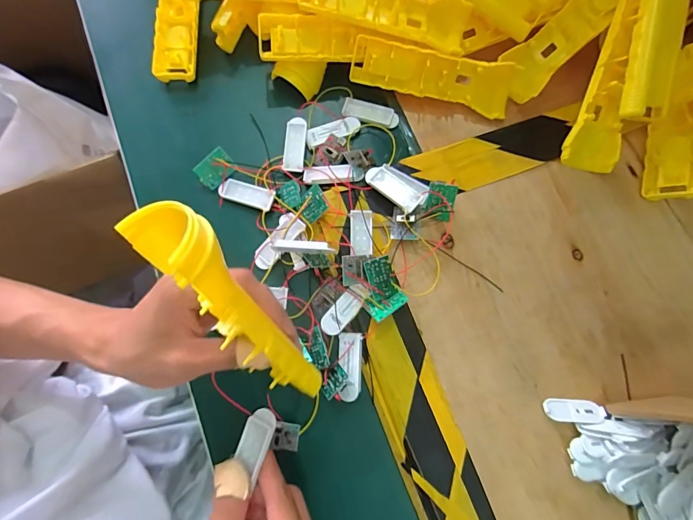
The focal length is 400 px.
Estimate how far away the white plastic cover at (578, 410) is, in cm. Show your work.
Edge pixels: (543, 410), (607, 414)
True size ≈ 5.5 cm
Size in pixels = √((607 − 543)² + (414 − 410)²) = 64 px
Distance = focal length × true size / size in pixels = 400 × 5.5 / 64 = 34.4 cm
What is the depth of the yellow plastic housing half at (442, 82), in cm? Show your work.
Edge pixels: (351, 62), (508, 94)
True size ≈ 16.0 cm
Size in pixels = √((508 − 351)² + (94 − 62)²) = 160 px
Distance = focal length × true size / size in pixels = 400 × 16.0 / 160 = 40.0 cm
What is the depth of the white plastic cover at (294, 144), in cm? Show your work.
Edge pixels: (297, 116), (292, 172)
True size ≈ 5.6 cm
Size in pixels = √((297 − 292)² + (172 − 116)²) = 56 px
Distance = focal length × true size / size in pixels = 400 × 5.6 / 56 = 40.0 cm
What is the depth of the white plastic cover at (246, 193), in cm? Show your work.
Edge pixels: (219, 186), (273, 203)
True size ≈ 5.5 cm
Size in pixels = √((273 − 219)² + (203 − 186)²) = 57 px
Distance = focal length × true size / size in pixels = 400 × 5.5 / 57 = 38.6 cm
